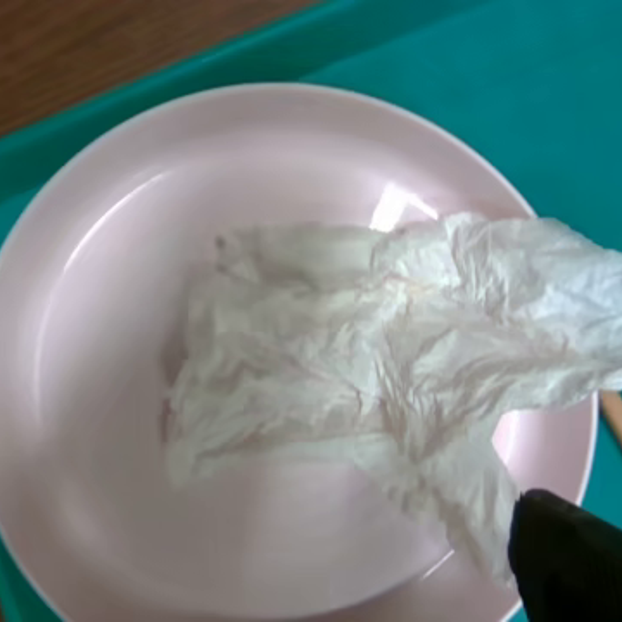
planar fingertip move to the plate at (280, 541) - 13 mm right, 80 mm down
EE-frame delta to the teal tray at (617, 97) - 120 mm right, 56 mm up, 120 mm forward
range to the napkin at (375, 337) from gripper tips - 102 mm
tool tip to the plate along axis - 65 mm
